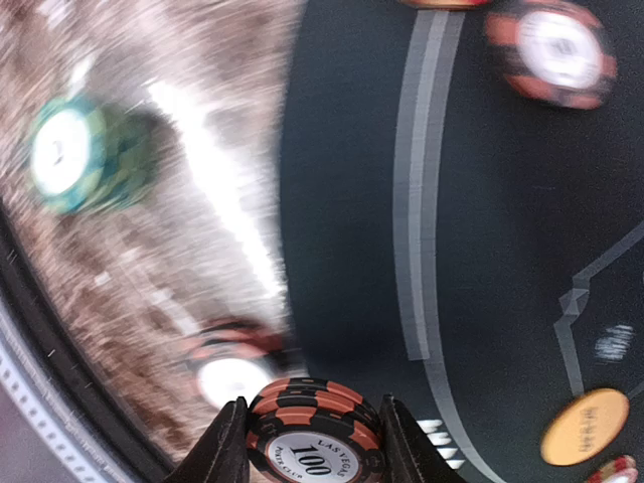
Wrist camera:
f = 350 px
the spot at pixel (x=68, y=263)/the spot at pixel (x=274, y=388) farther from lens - the spot at pixel (x=68, y=263)
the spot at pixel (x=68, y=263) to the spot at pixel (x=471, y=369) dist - 182 millimeters
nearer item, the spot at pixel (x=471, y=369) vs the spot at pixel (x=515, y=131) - the spot at pixel (x=515, y=131)
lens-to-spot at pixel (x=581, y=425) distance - 115 millimeters
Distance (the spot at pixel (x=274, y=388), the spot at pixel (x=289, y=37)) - 108 millimeters
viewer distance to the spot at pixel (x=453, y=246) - 108 millimeters
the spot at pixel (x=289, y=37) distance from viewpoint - 101 millimeters
